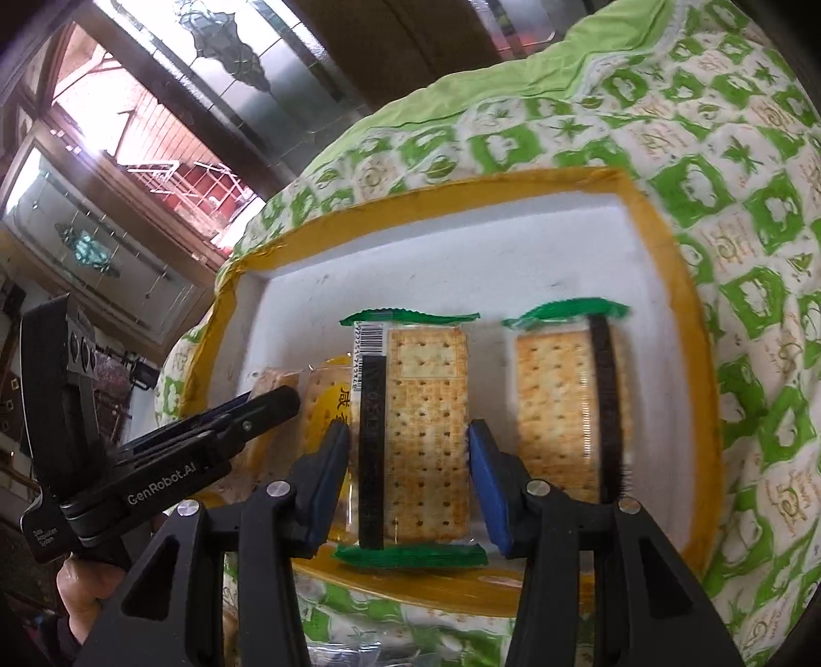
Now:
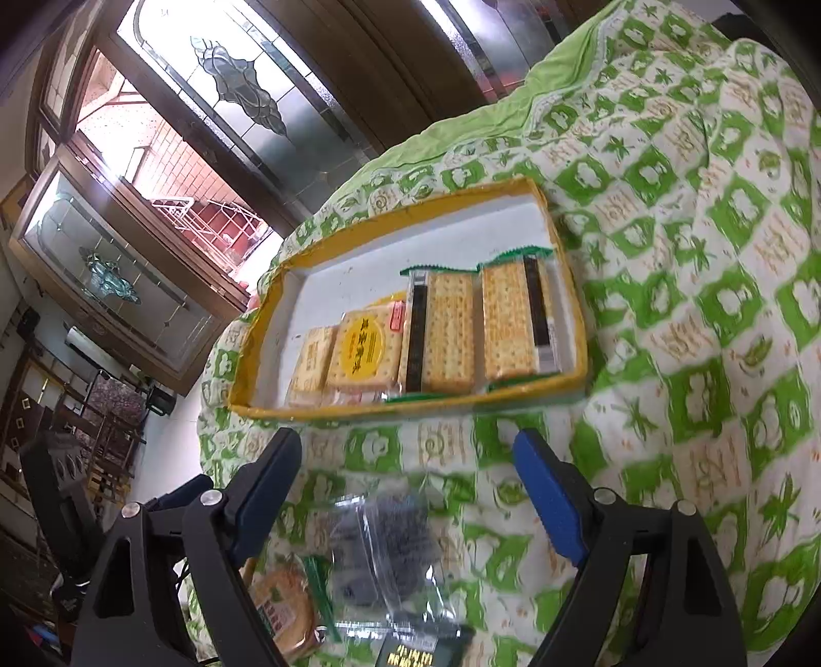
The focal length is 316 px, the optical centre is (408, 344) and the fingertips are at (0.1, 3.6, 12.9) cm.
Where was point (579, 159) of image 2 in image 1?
[688, 157]
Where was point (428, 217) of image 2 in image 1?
[448, 211]
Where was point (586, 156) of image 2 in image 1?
[698, 156]
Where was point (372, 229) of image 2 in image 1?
[357, 222]
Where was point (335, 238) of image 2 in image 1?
[302, 233]
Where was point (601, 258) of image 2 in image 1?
[716, 328]
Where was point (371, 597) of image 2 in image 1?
out of view
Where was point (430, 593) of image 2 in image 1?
out of view
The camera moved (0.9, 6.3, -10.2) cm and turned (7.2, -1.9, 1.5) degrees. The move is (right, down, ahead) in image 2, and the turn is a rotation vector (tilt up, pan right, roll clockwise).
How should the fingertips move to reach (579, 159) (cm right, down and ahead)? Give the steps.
In image 1: (688, 157)
Lens distortion: too large to triangulate
Depth by eye ≈ 20.6 cm
Right of the camera ≈ 14.5 cm
Down from the camera ≈ -15.8 cm
From the fingertips = (right, down, depth) - fingertips = (14.5, -15.8, 20.6) - (0.1, 3.6, 12.9) = (14.4, -19.4, 7.7) cm
Would closing now pinch that exact spot? no
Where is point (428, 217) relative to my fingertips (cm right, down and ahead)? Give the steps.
In image 1: (448, 211)
Lens distortion: small
Without the rotation = (448, 211) rotated by (-7.2, 1.9, -1.5) degrees = (454, 254)
Parallax in y = 254 - 217 = 37 px
Pixels from centre = 254 - 344 = -90 px
Depth = (focal length × move down - pixels from centre × move ahead) / parallax = (316 × 6.3 - (-90) × (-10.2)) / 37 = (1990.8 - 918) / 37 = 1072.8 / 37 = 29.0 cm
Right of the camera ≈ 1.9 cm
Down from the camera ≈ -12.3 cm
From the fingertips = (right, down, depth) - fingertips = (1.9, -12.3, 29.0) - (0.1, 3.6, 12.9) = (1.8, -15.9, 16.1) cm
Would closing now pinch that exact spot? no
